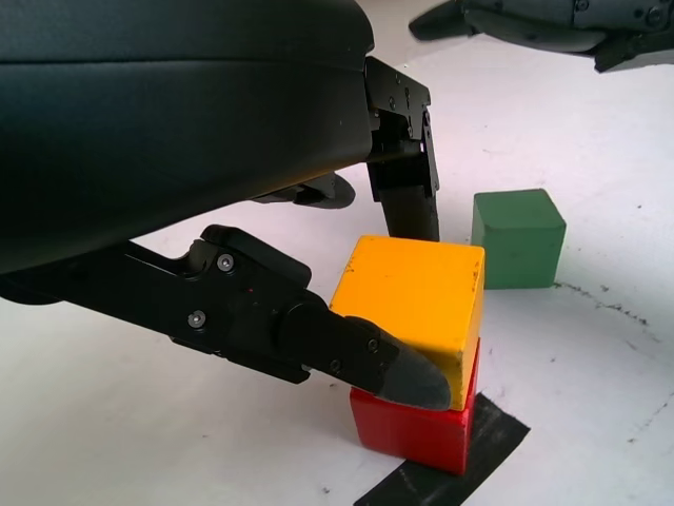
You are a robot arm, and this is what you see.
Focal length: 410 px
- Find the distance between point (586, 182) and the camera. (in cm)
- It's about 32.9cm away.
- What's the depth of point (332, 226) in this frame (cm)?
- It's roughly 33.4cm from the lens.
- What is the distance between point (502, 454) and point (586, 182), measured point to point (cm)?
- Straight line: 23.9cm.
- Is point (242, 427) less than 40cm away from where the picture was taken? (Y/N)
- Y
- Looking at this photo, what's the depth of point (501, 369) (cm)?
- That's 21.9cm.
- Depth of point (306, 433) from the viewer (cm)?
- Approximately 21.3cm.
